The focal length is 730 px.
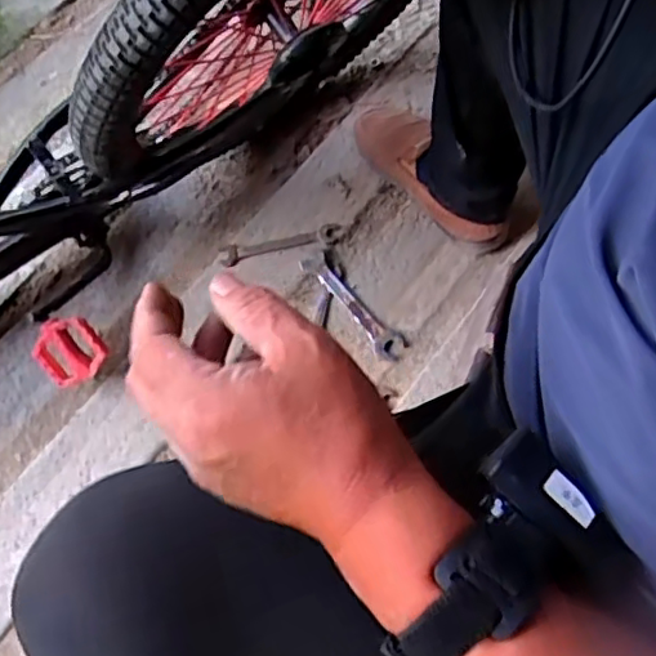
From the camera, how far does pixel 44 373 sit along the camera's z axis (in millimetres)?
865

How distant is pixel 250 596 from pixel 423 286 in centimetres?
61.4

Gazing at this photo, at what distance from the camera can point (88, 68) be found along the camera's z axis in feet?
1.964

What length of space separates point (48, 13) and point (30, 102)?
18.0cm

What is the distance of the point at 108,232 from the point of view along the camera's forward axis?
96.5 centimetres

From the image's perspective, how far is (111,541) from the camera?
0.353m

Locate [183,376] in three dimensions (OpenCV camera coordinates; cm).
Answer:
(-5.9, 2.0, 30.3)

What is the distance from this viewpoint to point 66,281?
95.2cm

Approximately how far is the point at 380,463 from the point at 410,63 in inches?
33.92

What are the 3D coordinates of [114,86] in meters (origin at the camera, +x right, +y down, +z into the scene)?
(-0.174, -0.197, 0.599)

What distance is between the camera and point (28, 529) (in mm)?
822

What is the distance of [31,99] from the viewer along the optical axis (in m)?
1.055

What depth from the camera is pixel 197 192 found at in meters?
0.997

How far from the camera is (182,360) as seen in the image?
0.308 m

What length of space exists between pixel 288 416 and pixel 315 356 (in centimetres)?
2.7

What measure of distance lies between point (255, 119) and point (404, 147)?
20.6 cm

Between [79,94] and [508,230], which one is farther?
[508,230]

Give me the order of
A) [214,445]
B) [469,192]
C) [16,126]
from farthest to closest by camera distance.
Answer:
[16,126] > [469,192] > [214,445]

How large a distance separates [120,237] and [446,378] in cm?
46.0

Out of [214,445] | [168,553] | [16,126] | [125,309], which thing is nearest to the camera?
[214,445]

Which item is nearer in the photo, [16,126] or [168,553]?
[168,553]

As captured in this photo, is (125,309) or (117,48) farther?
(125,309)

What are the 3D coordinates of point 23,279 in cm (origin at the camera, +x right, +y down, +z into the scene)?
(-38.6, -6.3, 94.5)
